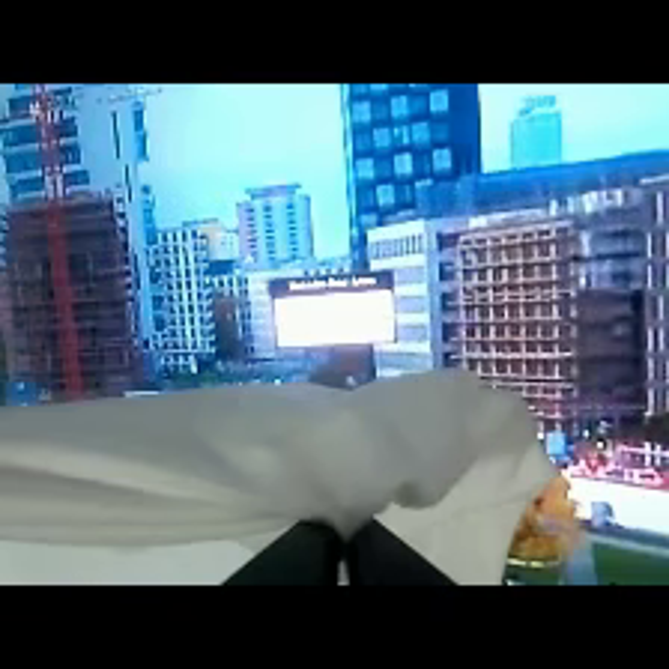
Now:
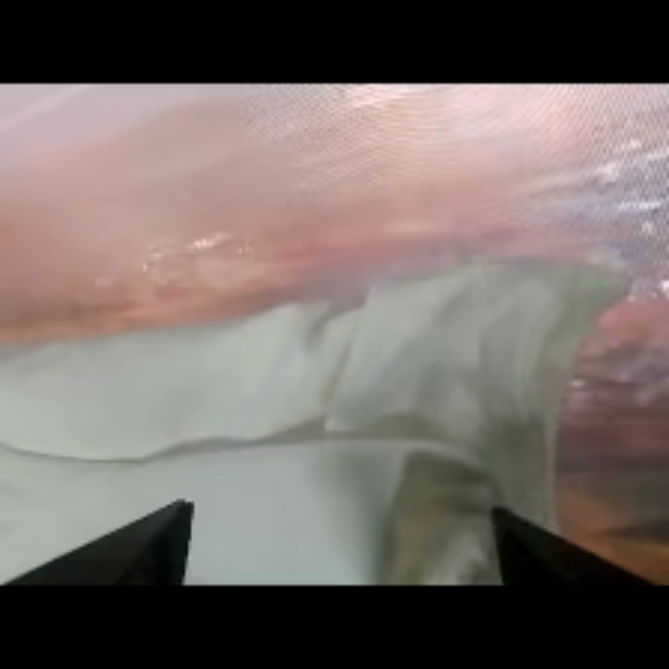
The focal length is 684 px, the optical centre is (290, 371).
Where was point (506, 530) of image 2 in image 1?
on the gripper
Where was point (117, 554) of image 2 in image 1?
on the gripper
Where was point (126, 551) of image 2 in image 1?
on the gripper
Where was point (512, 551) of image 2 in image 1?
on the gripper
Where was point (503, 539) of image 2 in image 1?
on the gripper
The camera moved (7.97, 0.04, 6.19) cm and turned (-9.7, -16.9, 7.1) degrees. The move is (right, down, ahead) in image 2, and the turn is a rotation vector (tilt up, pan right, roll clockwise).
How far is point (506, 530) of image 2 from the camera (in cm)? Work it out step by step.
Match in image 1: it moves with the camera, so can't triangulate
Depth by eye ≈ 14.9 cm
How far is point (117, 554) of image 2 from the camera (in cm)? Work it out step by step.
Match in image 1: it moves with the camera, so can't triangulate
Depth by eye ≈ 12.6 cm
